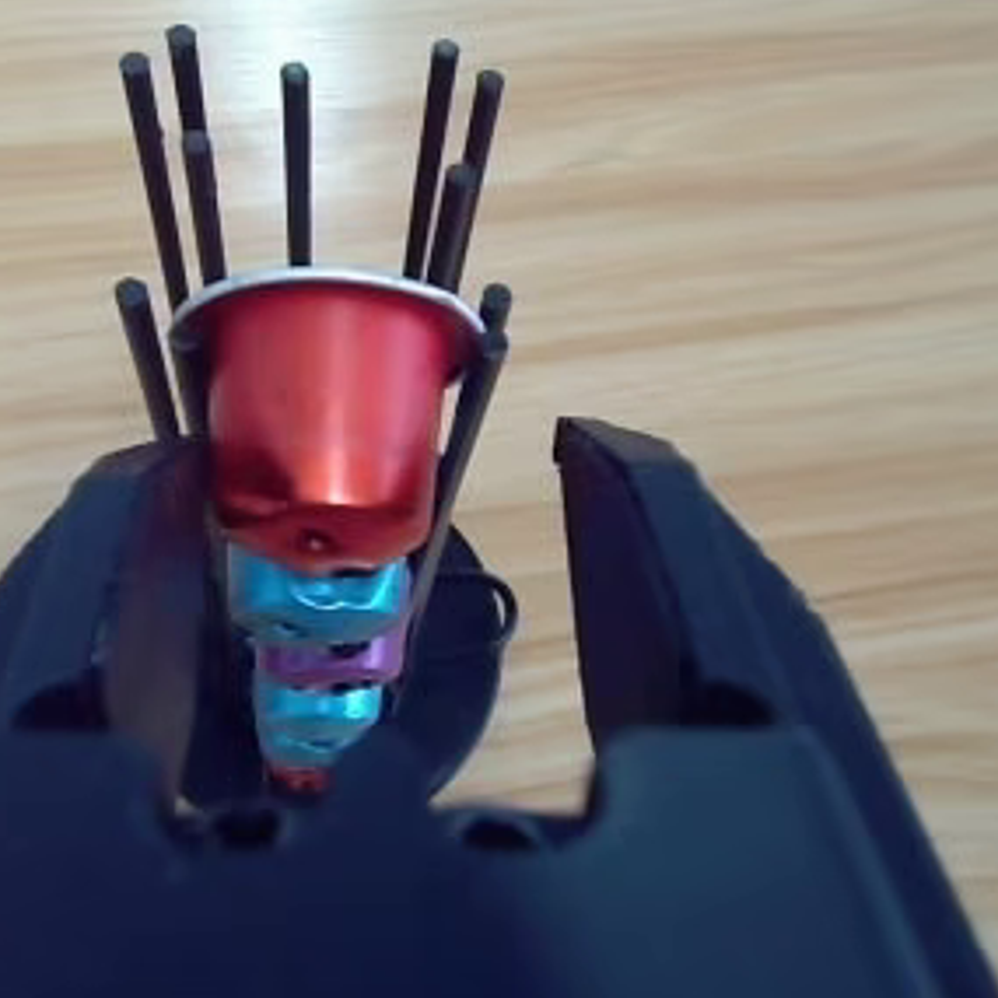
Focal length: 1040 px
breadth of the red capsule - 2 cm
